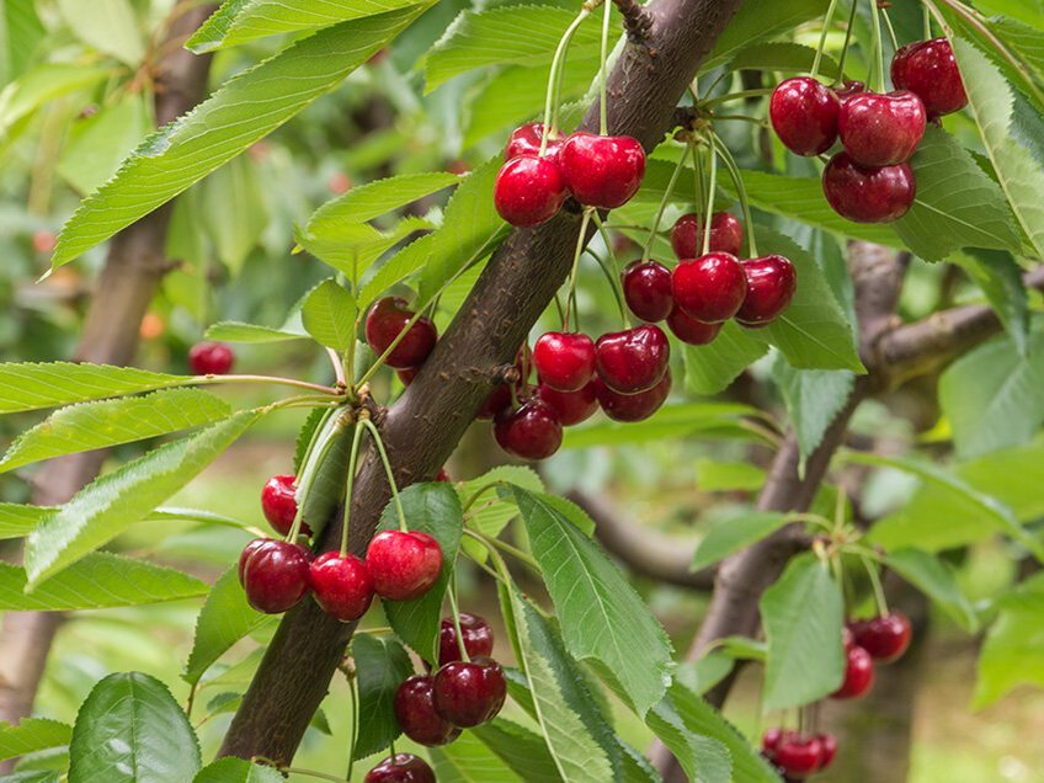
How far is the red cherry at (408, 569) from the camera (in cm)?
153.9
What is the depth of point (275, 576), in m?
1.549
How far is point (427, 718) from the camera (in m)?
1.588
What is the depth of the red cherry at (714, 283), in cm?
156.7
